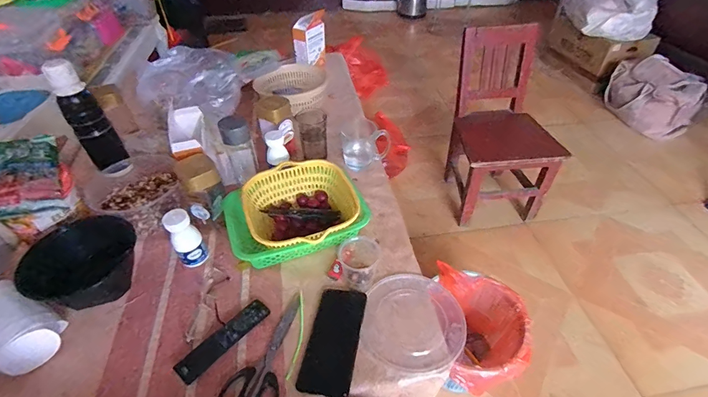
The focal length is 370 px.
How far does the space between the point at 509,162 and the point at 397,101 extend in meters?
0.937

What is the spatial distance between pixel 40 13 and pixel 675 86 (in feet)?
7.693

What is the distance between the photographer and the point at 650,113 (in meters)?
1.617

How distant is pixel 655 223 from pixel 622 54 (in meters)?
0.971

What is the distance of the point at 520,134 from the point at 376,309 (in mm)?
950

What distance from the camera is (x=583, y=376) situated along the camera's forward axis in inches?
37.05

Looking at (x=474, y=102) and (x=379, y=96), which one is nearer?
(x=474, y=102)

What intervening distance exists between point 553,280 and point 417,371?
34.00 inches

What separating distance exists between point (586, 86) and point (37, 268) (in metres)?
2.330

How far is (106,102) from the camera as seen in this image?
33.40 inches

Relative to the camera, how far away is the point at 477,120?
129.7cm

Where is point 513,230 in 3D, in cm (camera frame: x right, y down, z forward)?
(57.2, 11.5, 130.0)

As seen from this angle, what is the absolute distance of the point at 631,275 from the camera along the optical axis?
3.748 ft

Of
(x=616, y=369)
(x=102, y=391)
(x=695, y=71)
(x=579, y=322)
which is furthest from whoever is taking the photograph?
(x=695, y=71)

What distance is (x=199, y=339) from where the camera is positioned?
55.7cm

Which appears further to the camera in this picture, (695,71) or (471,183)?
(695,71)

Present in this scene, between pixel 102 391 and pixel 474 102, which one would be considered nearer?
pixel 102 391

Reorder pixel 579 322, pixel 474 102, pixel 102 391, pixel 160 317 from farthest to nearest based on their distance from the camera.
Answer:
1. pixel 474 102
2. pixel 579 322
3. pixel 160 317
4. pixel 102 391

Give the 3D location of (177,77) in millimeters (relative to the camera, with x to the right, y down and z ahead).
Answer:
(-479, -329, 998)

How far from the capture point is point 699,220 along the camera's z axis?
1.319 metres

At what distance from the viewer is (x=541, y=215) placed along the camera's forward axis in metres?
1.299

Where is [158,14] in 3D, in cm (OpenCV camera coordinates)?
(-87.4, -82.7, 164.8)

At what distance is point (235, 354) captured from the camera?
541 millimetres
